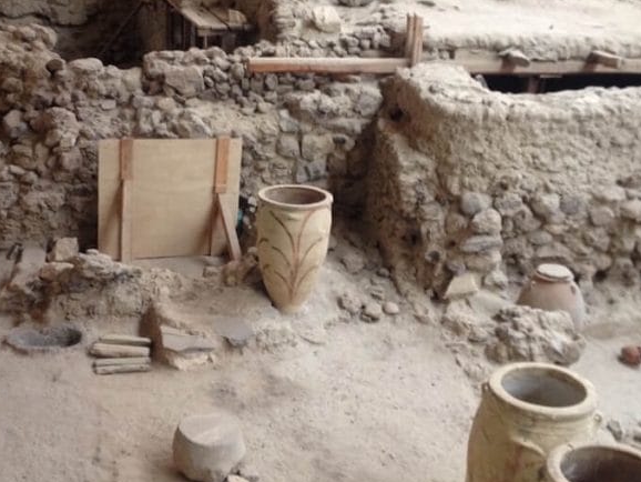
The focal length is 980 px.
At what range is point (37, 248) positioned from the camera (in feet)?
25.7

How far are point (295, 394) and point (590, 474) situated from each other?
2.46 meters

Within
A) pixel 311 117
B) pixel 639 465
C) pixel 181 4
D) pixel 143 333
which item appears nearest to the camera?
pixel 639 465

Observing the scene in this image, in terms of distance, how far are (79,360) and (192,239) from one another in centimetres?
172

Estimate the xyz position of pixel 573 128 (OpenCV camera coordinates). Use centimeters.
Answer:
(196, -88, 770)

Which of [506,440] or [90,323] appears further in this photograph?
[90,323]

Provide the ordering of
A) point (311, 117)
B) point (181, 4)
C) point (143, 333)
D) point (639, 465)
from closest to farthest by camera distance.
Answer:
point (639, 465)
point (143, 333)
point (311, 117)
point (181, 4)

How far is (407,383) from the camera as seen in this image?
22.0ft

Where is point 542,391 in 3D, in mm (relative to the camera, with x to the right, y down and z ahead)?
(1100, 743, 4993)

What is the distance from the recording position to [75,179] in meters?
7.88

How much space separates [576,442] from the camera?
4501 millimetres

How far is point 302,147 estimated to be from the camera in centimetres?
840

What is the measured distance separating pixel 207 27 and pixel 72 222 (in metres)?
2.53

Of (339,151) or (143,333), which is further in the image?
(339,151)

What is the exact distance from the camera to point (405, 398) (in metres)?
6.54

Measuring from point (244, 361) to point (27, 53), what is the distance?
11.0 feet

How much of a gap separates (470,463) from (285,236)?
8.25ft

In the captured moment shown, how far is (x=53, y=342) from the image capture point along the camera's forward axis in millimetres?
6817

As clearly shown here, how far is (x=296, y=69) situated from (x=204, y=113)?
0.89 metres

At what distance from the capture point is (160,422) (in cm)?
604

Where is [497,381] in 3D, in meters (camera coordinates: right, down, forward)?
(0.86, 0.68, 4.87)

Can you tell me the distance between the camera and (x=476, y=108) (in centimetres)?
753
